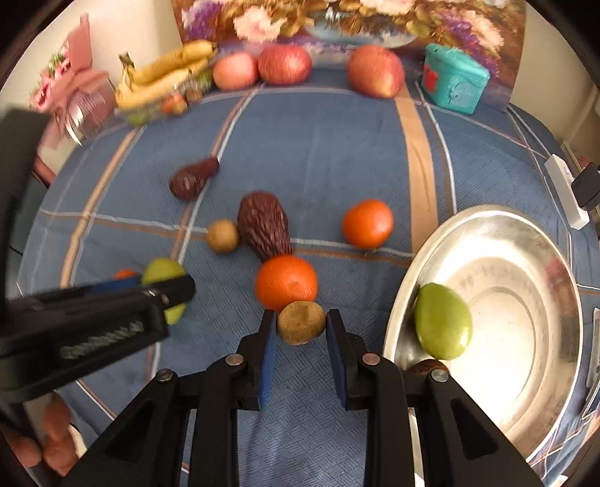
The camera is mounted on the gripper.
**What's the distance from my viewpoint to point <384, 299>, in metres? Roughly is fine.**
0.15 metres

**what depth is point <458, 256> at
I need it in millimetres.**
146 millimetres

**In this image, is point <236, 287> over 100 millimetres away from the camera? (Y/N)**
Y

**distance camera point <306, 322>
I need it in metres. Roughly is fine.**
0.11 metres

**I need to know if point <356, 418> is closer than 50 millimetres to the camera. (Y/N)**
N

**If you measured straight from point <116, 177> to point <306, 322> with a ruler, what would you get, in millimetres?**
341 millimetres

